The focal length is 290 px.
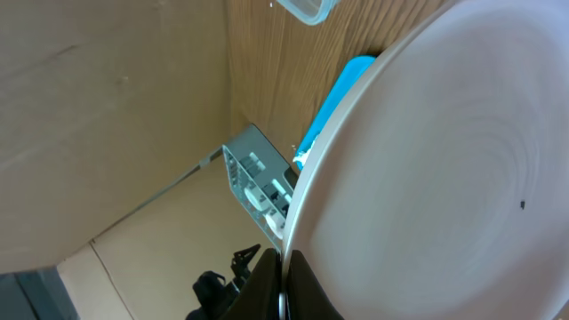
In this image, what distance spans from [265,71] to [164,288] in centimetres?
92.3

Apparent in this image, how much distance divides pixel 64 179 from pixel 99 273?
2.033ft

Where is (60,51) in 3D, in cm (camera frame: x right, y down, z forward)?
(-31.0, -15.0, 39.8)

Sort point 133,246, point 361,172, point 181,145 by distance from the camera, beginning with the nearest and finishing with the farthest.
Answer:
1. point 361,172
2. point 181,145
3. point 133,246

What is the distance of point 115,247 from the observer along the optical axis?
3.566 ft

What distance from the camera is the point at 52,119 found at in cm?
47.6

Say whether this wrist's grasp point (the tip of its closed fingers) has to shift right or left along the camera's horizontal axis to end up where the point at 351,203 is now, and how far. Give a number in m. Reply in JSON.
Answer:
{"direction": "right", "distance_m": 0.029}

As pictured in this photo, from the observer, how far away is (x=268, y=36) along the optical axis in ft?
1.599

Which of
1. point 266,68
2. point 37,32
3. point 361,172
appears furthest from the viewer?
point 266,68

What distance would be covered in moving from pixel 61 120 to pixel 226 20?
1.155 ft

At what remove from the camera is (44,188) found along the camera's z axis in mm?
586

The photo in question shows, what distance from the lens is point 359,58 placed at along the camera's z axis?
0.331 metres

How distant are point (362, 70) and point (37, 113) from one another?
0.493 metres

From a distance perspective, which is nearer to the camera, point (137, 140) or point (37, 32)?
point (37, 32)

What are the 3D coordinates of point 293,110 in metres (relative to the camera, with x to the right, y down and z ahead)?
(0.023, -0.096, 0.576)

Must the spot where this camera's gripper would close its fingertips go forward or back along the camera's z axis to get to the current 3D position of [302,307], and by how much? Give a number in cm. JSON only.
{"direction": "back", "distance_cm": 3.6}

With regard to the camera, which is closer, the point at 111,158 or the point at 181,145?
the point at 111,158

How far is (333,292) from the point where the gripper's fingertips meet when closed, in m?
0.042

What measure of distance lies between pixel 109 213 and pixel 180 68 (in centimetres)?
56.5

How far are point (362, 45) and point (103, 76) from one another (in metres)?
0.419

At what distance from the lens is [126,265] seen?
1074 mm

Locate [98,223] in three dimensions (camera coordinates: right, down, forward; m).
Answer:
(-0.575, 0.203, 0.895)

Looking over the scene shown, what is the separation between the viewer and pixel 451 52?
0.103 meters

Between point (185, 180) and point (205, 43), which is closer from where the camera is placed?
point (205, 43)

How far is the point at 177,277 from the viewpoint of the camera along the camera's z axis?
1094 millimetres

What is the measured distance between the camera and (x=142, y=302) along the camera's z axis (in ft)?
3.437

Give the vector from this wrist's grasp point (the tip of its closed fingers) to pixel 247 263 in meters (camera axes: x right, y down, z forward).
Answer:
(-0.093, 0.249, 0.685)
